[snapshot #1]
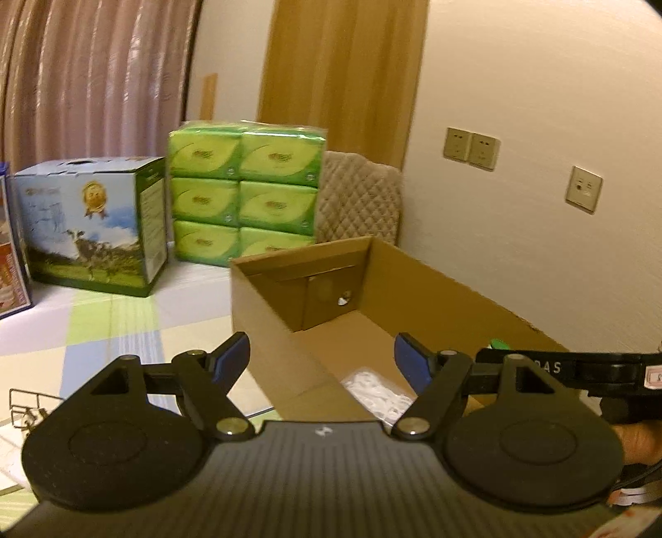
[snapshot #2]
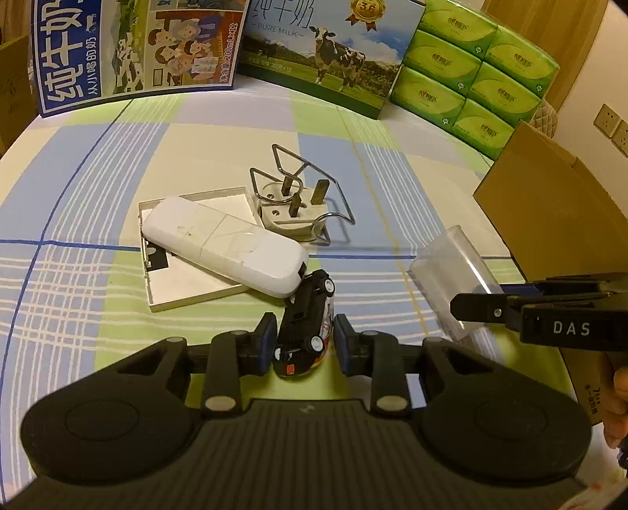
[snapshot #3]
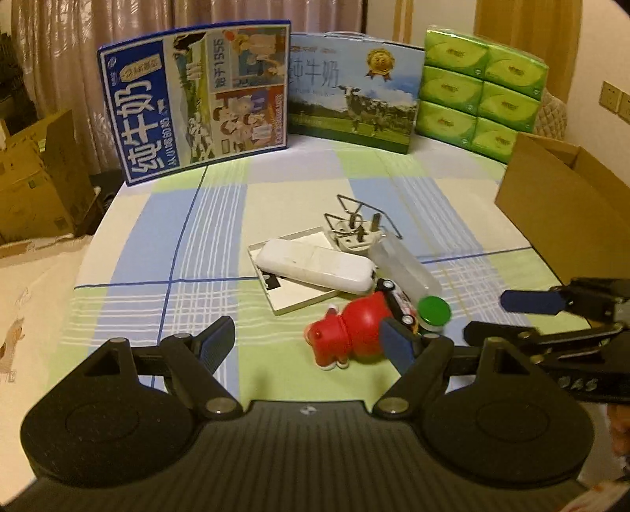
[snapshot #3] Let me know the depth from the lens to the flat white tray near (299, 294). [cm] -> 26.8 cm.
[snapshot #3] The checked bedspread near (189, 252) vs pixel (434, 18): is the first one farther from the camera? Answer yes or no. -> No.
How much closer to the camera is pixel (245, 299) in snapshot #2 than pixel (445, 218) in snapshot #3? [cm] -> 18.7 cm.
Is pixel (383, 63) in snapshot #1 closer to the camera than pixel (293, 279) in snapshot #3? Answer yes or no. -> No.
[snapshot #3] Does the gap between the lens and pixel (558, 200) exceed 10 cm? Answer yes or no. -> Yes.
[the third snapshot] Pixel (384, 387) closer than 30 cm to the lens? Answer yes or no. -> Yes.
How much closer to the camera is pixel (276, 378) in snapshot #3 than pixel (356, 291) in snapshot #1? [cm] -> 25.7 cm.
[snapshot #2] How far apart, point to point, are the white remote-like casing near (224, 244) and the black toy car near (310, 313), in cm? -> 6.6 cm.
